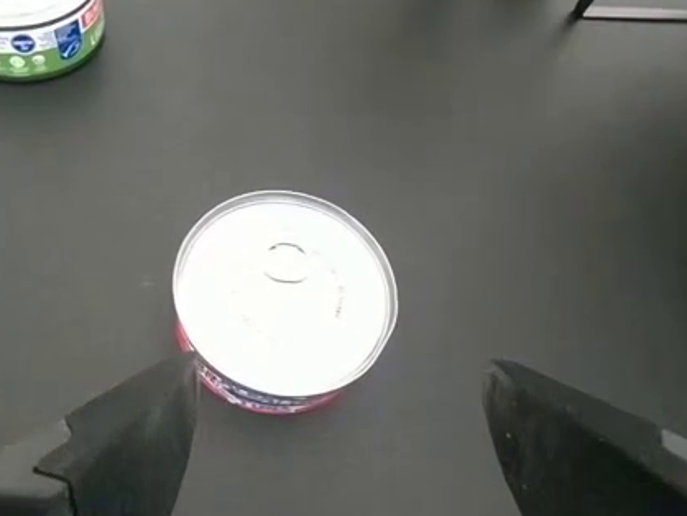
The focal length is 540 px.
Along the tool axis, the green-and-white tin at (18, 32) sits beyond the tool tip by 6 inches.
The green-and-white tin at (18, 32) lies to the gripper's left.
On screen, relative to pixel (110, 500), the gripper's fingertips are higher.
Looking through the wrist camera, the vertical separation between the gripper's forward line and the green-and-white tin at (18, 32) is 3 inches up.
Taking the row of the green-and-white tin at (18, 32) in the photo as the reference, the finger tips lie below it.
